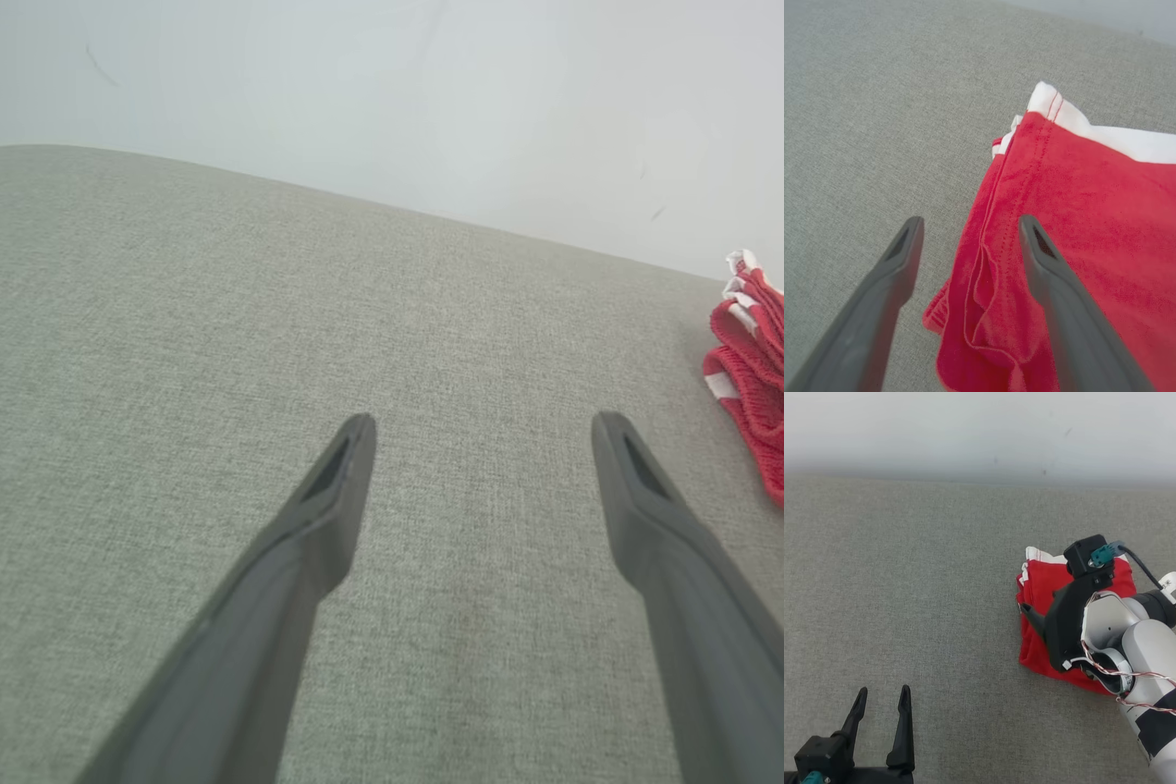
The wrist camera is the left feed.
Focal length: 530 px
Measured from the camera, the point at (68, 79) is 58 cm away.
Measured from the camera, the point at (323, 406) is 23 cm away.
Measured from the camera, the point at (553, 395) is 25 cm away.
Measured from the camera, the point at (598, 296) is 34 cm away.
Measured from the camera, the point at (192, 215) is 35 cm away.
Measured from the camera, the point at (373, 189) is 60 cm away.
